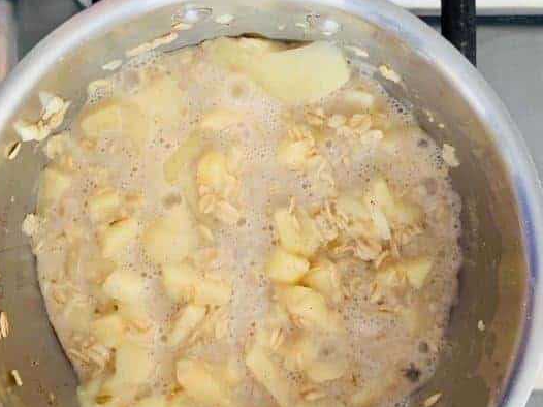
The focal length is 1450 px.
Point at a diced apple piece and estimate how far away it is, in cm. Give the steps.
Location: (288, 68)
Edge pixels: (217, 56), (348, 80)
Size in pixels = sqrt((348 - 217)^2 + (80 - 56)^2) = 133 px
True size ≈ 4.3 cm
Depth = focal length * true size / size in pixels = 1450 * 4.3 / 133 = 46.9 cm
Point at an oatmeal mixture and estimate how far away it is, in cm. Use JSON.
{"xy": [248, 255], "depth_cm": 48.2}
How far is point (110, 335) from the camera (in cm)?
48.2
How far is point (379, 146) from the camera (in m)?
0.484
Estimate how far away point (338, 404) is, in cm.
48.7
